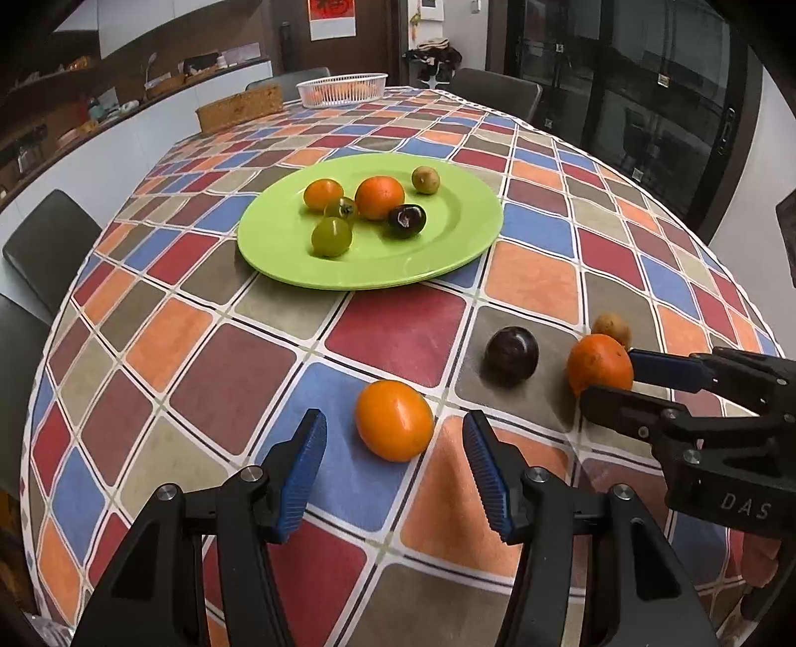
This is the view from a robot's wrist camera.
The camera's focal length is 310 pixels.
50 millimetres wide hole, the small orange fruit seen at x=394, y=420 pass or not
(yes/no) Yes
Pick the farther one: the white basket seen at x=343, y=90 or the small orange fruit seen at x=394, y=420. The white basket
distance the small orange fruit seen at x=394, y=420 and the wicker box seen at x=240, y=106
Roughly is fine. Write numbers in words. Nine hundred nineteen millimetres
Who's closer to the camera, the wicker box seen at x=240, y=106 or the green plate seen at x=447, y=248? The green plate
